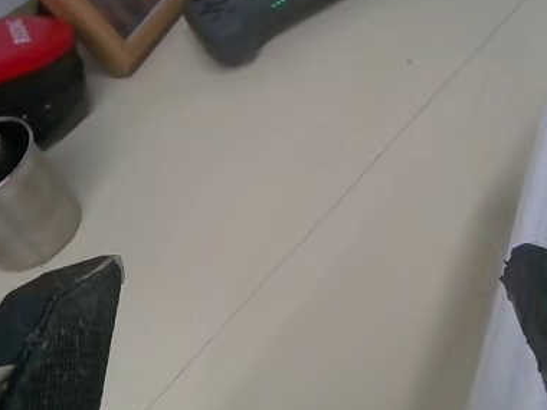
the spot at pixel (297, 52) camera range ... 0.468 meters.
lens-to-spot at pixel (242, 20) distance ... 0.458 meters.
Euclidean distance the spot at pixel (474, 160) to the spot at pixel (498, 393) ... 0.218 meters.
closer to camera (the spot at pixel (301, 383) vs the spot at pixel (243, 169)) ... The spot at pixel (301, 383).
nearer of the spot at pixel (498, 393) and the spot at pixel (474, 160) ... The spot at pixel (498, 393).
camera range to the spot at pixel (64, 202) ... 0.377 meters.
